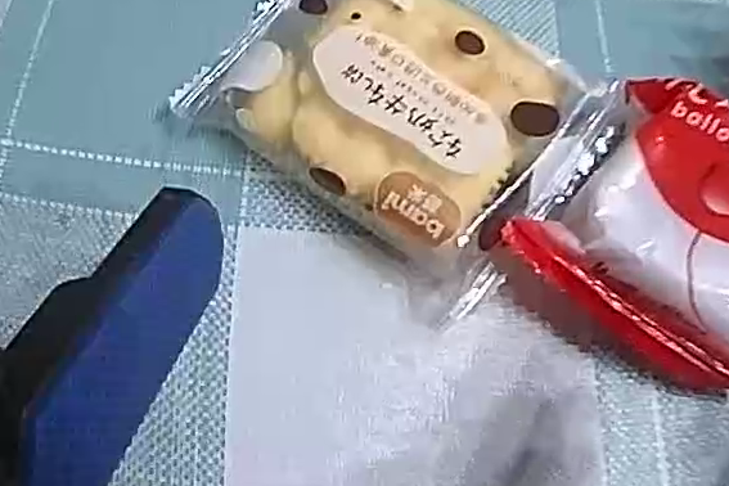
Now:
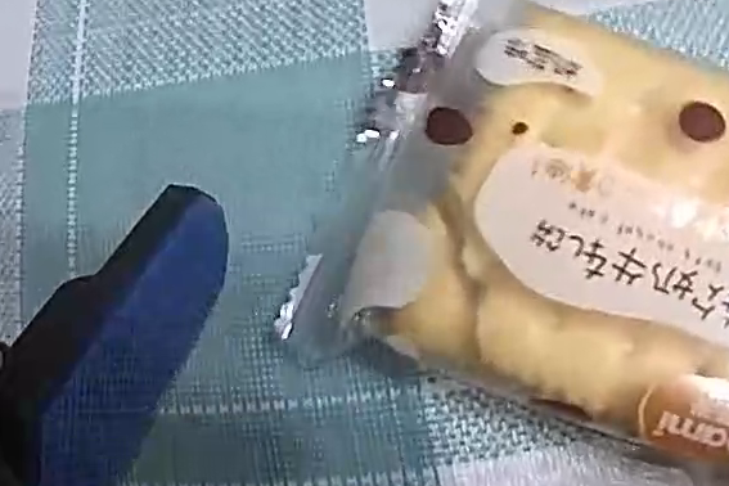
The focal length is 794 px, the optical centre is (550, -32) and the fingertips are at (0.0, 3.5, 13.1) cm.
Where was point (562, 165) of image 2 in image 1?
[374, 40]
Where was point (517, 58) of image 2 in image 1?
out of view
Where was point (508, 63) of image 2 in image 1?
out of view
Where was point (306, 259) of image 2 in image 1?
[201, 68]
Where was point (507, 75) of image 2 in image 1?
out of view
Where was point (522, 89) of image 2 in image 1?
out of view
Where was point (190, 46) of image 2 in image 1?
out of view
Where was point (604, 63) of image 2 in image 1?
out of view
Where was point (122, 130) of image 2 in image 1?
out of view
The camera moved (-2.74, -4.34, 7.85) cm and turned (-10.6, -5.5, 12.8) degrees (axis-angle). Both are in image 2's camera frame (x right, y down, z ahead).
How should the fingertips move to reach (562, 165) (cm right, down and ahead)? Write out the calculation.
Match in image 1: (374, 40)
Lens distortion: small
Corrected for the turn = (374, 40) rotated by (10.6, 5.5, -12.8) degrees = (456, -78)
Disparity in y = -78 - 165 = -243 px
Pixels from centre = -78 - (-32) = -46 px
Depth = (focal length * move down - pixels from centre * move ahead) / disparity = (794 * (-4.34) - (-46) * 7.85) / (-243) = (-3445.96 - (-361.1)) / (-243) = -3084.86 / (-243) = 12.7 cm
Right of the camera = (x - centre x) * depth / focal length = (562 - 550) * 12.7 / 794 = 0.2 cm
Down from the camera = (y - centre y) * depth / focal length = (165 - (-32)) * 12.7 / 794 = 3.2 cm
From the fingertips = (right, down, depth) - fingertips = (0.2, 3.2, 12.7) - (0.0, 3.5, 13.1) = (0.2, -0.3, -0.4) cm
Is that point where the fingertips would close? yes
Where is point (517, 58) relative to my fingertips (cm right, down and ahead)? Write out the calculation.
Match in image 1: out of view, so can't triangulate
Estimated depth ≈ 13.9 cm
Right of the camera = (x - centre x) * depth / focal length = (517 - 550) * 13.9 / 794 = -0.6 cm
Down from the camera = (y - centre y) * depth / focal length = (58 - (-32)) * 13.9 / 794 = 1.6 cm
From the fingertips = (right, down, depth) - fingertips = (-0.6, 1.6, 13.9) - (0.0, 3.5, 13.1) = (-0.6, -1.9, 0.8) cm
Is that point where the fingertips would close? maybe
